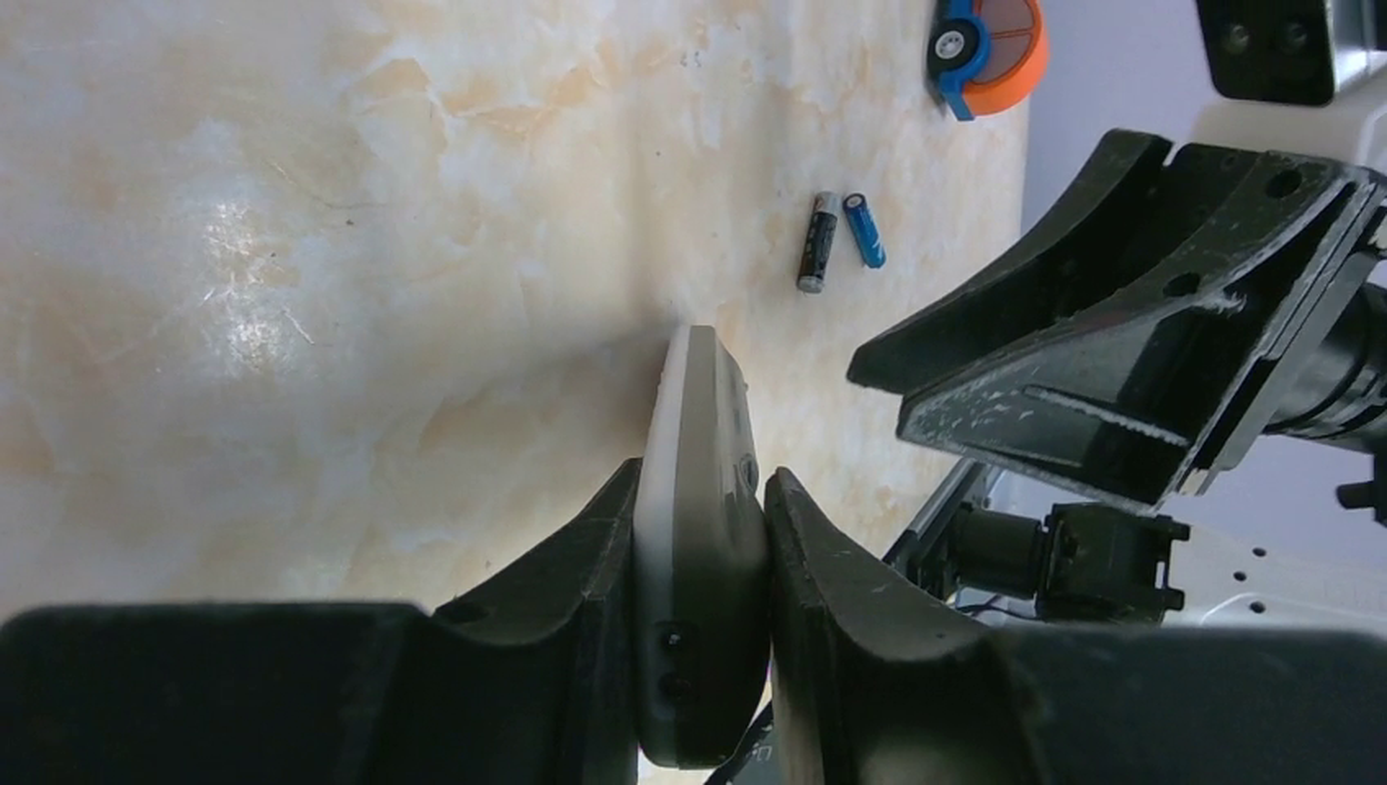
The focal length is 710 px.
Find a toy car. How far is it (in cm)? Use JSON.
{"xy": [990, 44], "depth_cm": 38.7}
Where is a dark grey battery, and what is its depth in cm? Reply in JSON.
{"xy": [821, 221], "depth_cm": 29.4}
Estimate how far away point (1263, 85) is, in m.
0.21
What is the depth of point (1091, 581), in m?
0.46
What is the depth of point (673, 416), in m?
0.14
